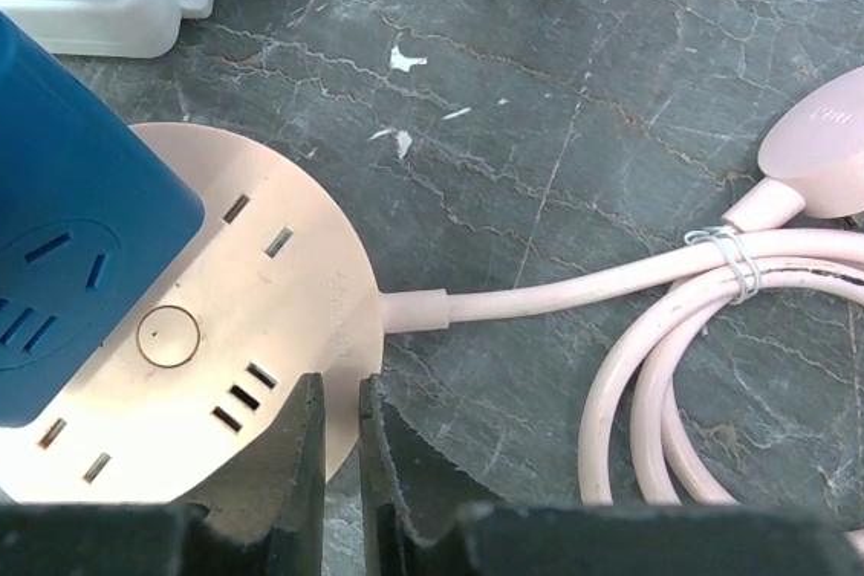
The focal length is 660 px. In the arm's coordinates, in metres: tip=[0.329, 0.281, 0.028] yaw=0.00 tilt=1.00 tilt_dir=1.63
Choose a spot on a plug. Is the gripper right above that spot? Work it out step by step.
Plug: pixel (861, 141)
Spot straight below the gripper: (345, 386)
Offset right in the picture ~ 0.122 m
Offset up in the picture ~ 0.059 m
Picture right, in the arm's axes = (cos(yaw), sin(yaw)) = (cos(0.00), sin(0.00)) = (1.000, 0.000)
Picture up, in the arm's axes = (-sin(yaw), cos(yaw)) = (0.000, 1.000)
Move = offset right * picture right + offset up * picture up = 0.122 * (1.000, 0.000) + 0.059 * (0.000, 1.000) = (0.122, 0.059) m
New position = tip + move = (0.329, 0.281) + (0.122, 0.059) = (0.451, 0.340) m
Distance to move = sqrt(0.122**2 + 0.059**2) = 0.136 m
Lined up (within 0.02 m)? 0.136 >= 0.02, so no
